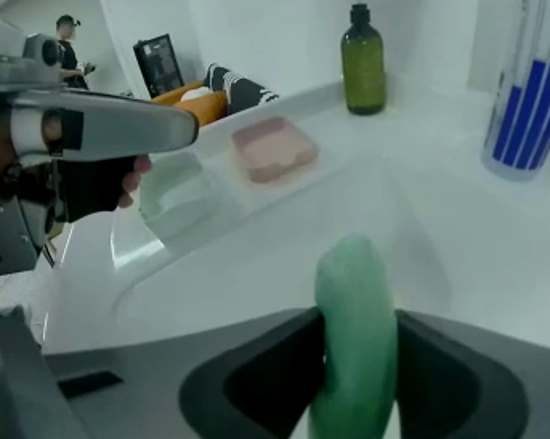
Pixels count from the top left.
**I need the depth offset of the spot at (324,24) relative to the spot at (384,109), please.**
3.4 inches

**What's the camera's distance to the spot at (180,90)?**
74.0 inches

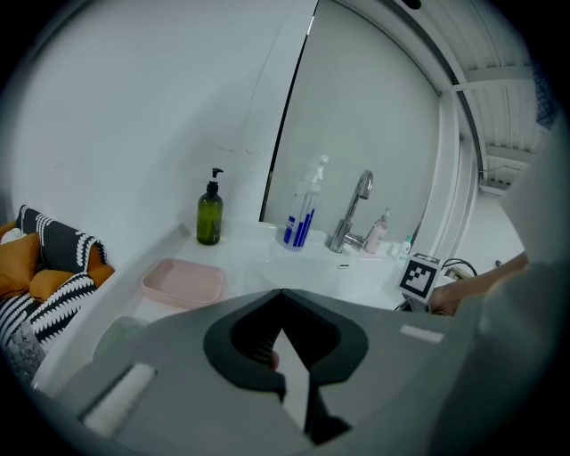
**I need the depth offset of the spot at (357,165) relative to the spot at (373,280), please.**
6.1 inches

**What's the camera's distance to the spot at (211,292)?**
7.1 inches

